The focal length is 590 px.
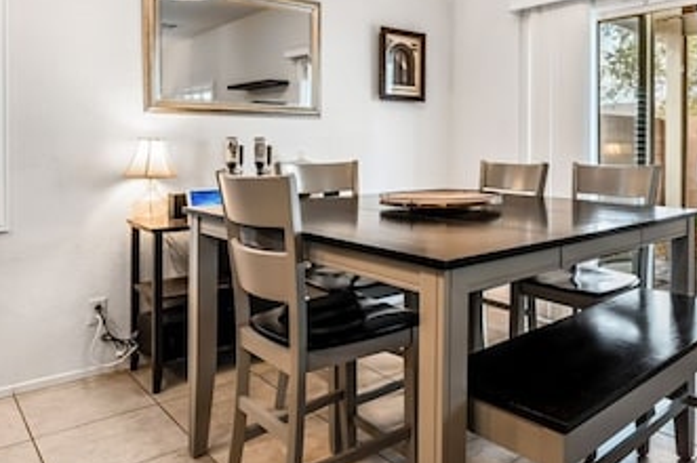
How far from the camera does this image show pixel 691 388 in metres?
2.10

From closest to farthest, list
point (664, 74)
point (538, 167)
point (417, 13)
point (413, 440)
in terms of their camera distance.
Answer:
point (413, 440) → point (538, 167) → point (664, 74) → point (417, 13)

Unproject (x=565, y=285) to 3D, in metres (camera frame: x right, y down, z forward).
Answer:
(0.90, 0.22, 2.35)

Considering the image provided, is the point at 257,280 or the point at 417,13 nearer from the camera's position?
the point at 257,280

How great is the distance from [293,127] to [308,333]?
7.34ft

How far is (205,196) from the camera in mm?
3204

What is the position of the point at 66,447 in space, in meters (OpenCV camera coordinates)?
(-1.04, 0.80, 2.58)

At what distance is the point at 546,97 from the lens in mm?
3802

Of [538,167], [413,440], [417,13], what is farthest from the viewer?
[417,13]

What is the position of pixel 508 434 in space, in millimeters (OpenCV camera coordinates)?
(379, 465, 1384)

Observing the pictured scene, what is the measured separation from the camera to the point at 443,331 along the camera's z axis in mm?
1324

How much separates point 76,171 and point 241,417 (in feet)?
5.82

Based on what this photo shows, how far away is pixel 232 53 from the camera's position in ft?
11.4

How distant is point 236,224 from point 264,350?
38cm

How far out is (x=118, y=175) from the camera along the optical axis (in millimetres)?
3238

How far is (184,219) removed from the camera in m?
3.14

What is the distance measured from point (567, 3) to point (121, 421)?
3.37m

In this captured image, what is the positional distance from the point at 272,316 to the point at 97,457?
3.28 feet

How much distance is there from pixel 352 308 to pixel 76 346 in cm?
186

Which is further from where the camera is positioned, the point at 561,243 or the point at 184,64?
the point at 184,64

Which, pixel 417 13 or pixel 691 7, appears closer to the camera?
pixel 691 7

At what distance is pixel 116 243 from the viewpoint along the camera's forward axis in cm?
329

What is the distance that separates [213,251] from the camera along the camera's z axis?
2.32 metres
